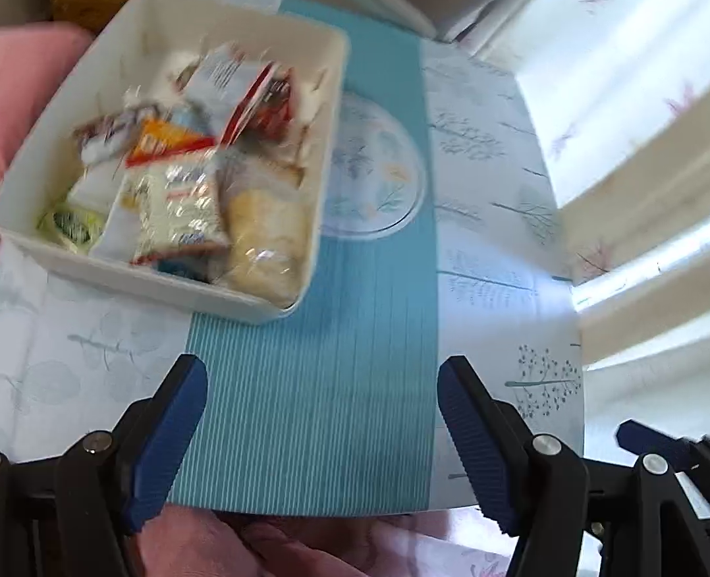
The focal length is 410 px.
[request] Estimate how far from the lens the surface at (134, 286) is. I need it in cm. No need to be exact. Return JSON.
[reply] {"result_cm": 27}
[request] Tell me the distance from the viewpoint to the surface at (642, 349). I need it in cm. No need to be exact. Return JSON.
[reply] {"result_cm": 39}
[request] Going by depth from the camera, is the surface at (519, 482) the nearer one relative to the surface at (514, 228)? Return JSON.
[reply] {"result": true}
